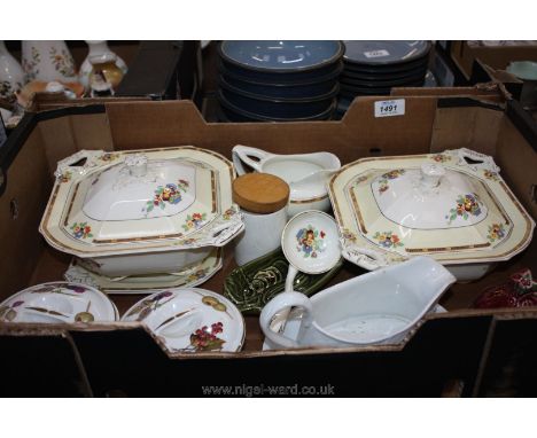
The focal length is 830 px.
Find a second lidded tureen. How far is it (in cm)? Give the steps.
Location: (142, 209)
Opposite edges: (44, 216), (232, 202)
Span in the image = √((232 - 44)² + (216 - 202)²) = 189 px
Actual span ≈ 22.9 cm
Depth = focal length × actual span / span in the image = 830 × 22.9 / 189 = 100.6 cm
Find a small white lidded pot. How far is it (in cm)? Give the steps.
Location: (259, 213)
Opposite edges: (255, 258), (265, 173)
Span in the image = √((265 - 255)² + (258 - 173)²) = 86 px
Actual span ≈ 10.6 cm
Depth = focal length × actual span / span in the image = 830 × 10.6 / 86 = 102.3 cm
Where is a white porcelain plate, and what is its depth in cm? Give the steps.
Location: (148, 280)
Opposite edges: (67, 280), (220, 267)
Span in the image = √((220 - 67)² + (280 - 267)²) = 154 px
Actual span ≈ 19.5 cm
Depth = focal length × actual span / span in the image = 830 × 19.5 / 154 = 105.1 cm
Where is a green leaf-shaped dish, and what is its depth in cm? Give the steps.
Location: (269, 282)
Opposite edges: (224, 289), (339, 270)
Span in the image = √((339 - 224)² + (289 - 270)²) = 117 px
Actual span ≈ 14.6 cm
Depth = focal length × actual span / span in the image = 830 × 14.6 / 117 = 103.6 cm
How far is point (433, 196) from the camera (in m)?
1.00
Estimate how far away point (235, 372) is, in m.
0.85
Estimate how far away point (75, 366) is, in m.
0.85
